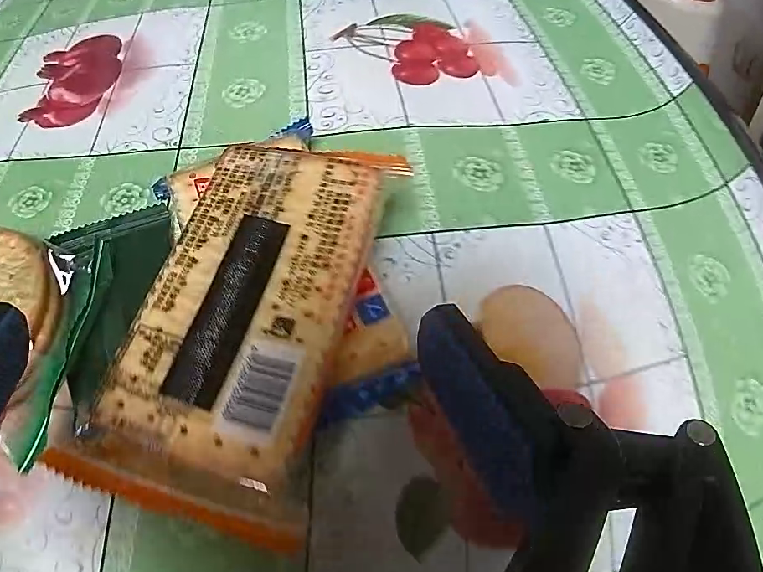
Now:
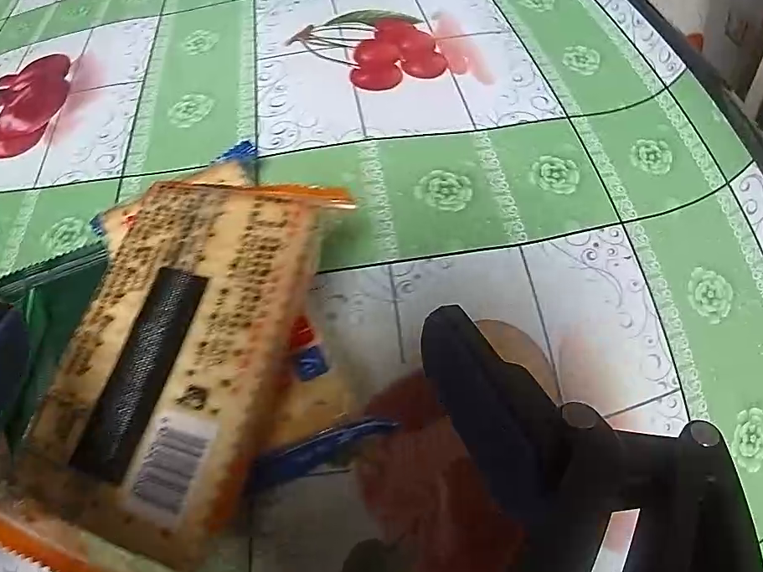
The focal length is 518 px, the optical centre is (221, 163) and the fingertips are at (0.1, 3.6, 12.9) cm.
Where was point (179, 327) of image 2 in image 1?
[264, 266]
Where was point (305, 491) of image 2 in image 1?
[361, 431]
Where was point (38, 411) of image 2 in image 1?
[125, 345]
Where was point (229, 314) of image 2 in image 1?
[310, 256]
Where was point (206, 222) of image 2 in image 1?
[283, 179]
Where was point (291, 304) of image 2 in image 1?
[363, 251]
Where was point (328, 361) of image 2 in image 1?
[388, 308]
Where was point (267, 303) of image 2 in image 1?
[343, 247]
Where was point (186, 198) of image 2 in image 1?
[261, 159]
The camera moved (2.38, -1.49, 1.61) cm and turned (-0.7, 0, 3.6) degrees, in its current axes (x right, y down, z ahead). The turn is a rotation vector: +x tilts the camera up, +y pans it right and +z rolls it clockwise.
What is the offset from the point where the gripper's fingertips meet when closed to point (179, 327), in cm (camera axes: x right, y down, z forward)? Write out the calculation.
Same point in image 1: (264, 266)
Lens distortion: small
Without the rotation = (264, 266) rotated by (0.7, 0, -3.6) degrees = (270, 257)
Disparity in x = 270 - 179 = 91 px
Pixels from centre = 270 - 221 = 49 px
Depth = (focal length * move right - pixels from centre * move ahead) / disparity = (518 * 2.38 - 49 * 1.61) / 91 = (1232.84 - 78.89) / 91 = 1153.95 / 91 = 12.7 cm
Right of the camera = (x - centre x) * depth / focal length = (179 - 221) * 12.7 / 518 = -1.0 cm
Down from the camera = (y - centre y) * depth / focal length = (327 - 163) * 12.7 / 518 = 4.0 cm
From the fingertips = (right, down, depth) - fingertips = (-1.0, 4.0, 12.7) - (0.1, 3.6, 12.9) = (-1.1, 0.4, -0.2) cm
Is that point where the fingertips would close? yes
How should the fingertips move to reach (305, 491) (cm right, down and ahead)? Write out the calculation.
Same point in image 1: (361, 431)
Lens distortion: too large to triangulate
Depth ~ 12.2 cm
Right of the camera ~ 2.3 cm
Down from the camera ~ 9.2 cm
From the fingertips = (right, down, depth) - fingertips = (2.3, 9.2, 12.2) - (0.1, 3.6, 12.9) = (2.2, 5.6, -0.7) cm
Is that point where the fingertips would close? no
